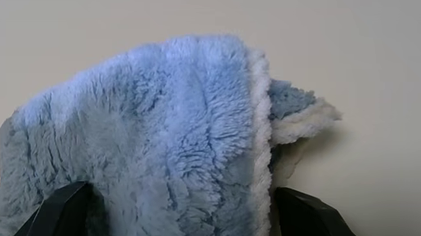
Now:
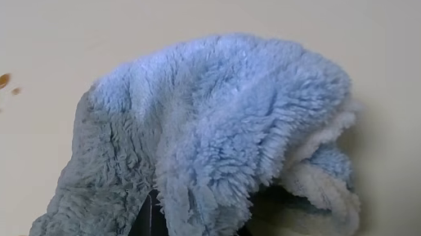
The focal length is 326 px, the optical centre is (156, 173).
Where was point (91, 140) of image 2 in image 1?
moved
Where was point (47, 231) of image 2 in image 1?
moved
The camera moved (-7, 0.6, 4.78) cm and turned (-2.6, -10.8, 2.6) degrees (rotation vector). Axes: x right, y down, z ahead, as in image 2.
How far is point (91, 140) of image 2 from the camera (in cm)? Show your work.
In image 1: it moved, so can't triangulate
Estimated depth ≈ 13.3 cm
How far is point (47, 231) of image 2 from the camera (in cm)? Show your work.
In image 1: it moved, so can't triangulate
Estimated depth ≈ 12.3 cm
